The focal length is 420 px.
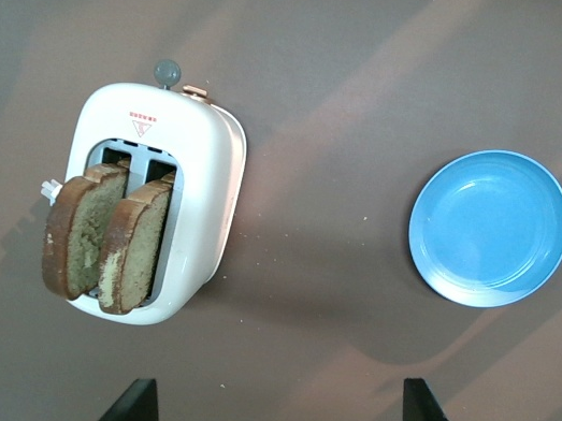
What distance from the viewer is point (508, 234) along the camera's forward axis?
0.52m

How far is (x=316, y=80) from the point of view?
51.5cm

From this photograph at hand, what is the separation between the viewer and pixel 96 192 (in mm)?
342

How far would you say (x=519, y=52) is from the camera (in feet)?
1.61

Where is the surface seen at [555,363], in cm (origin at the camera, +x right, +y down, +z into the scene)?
(38.1, 21.3, 54.1)

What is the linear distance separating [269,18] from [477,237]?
377mm

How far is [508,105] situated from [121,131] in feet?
1.45

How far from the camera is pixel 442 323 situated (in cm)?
54.6

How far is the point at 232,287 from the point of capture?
1.837 feet

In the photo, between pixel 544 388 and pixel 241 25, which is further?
pixel 544 388

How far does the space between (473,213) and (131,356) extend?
50.1cm

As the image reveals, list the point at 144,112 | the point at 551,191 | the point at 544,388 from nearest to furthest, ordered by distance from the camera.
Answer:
the point at 144,112, the point at 551,191, the point at 544,388

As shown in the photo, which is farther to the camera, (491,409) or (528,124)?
(491,409)

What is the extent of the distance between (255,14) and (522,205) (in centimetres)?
40.8

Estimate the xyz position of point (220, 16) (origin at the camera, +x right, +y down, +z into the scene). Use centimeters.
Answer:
(-7.1, -23.2, 51.4)

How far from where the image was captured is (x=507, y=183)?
1.663 ft

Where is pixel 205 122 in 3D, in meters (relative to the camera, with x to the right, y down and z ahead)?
(-0.066, -0.077, 0.377)

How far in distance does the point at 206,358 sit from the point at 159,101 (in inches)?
14.30

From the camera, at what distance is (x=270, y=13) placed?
20.04 inches

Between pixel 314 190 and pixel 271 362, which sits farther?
pixel 271 362

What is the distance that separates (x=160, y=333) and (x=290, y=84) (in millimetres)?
374

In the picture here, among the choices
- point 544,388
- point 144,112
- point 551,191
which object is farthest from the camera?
point 544,388

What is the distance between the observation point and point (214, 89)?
52.6cm
